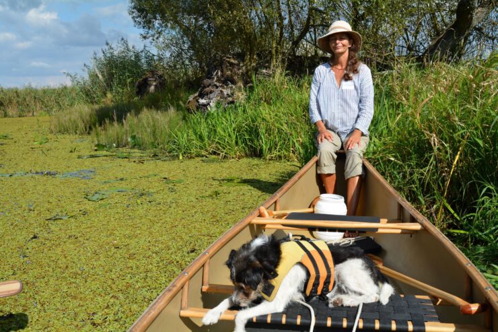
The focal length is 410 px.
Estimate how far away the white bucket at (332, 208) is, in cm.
308.8
